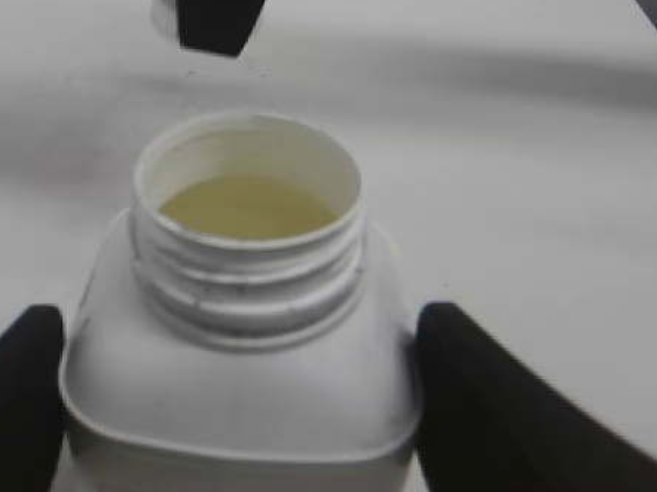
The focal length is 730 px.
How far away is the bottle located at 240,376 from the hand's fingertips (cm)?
3.9
